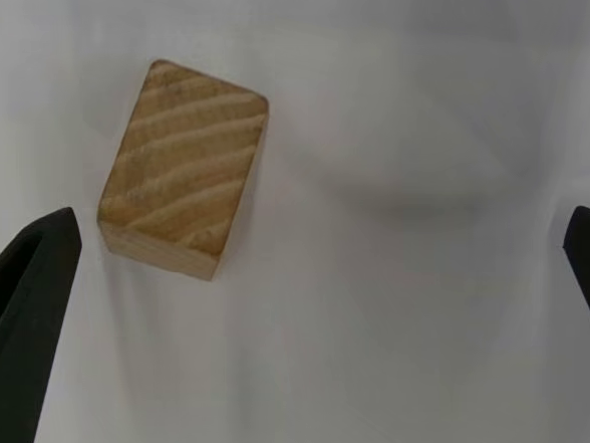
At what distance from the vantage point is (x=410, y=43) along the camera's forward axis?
129 mm

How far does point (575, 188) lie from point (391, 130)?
0.04 meters

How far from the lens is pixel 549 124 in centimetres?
13.4

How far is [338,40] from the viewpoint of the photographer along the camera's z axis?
0.424ft

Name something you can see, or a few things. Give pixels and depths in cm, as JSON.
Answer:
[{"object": "rectangular block", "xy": [183, 168], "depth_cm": 13.0}]

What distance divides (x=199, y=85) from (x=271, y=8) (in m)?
0.02

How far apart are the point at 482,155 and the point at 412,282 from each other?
0.04m

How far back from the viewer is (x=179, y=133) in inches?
5.17

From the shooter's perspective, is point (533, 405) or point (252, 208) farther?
point (533, 405)

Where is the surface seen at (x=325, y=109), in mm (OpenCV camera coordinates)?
(6, -23, 137)

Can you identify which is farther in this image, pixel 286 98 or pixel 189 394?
pixel 189 394

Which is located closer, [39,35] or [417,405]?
[39,35]

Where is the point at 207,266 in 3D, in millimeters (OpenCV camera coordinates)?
(-19, 10, 140)

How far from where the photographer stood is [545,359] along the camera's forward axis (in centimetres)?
16.3

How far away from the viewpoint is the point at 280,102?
0.14 meters

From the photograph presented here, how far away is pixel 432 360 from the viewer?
0.17 metres

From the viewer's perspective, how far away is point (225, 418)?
7.27 inches

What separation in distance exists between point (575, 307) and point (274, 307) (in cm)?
7.3
